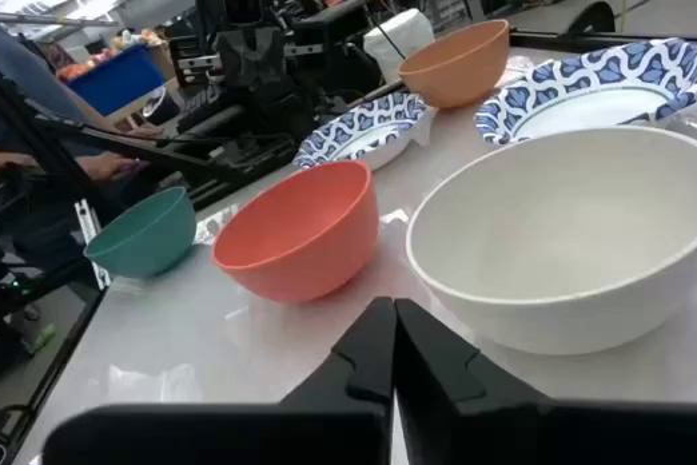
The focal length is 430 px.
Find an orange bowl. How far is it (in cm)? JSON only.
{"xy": [307, 251], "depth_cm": 30.0}
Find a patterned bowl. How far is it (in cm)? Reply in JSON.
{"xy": [628, 84], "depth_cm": 38.3}
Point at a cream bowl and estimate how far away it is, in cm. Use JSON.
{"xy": [562, 235], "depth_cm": 26.5}
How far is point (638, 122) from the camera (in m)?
0.32
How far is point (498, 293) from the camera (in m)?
0.25
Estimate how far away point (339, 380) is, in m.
0.06
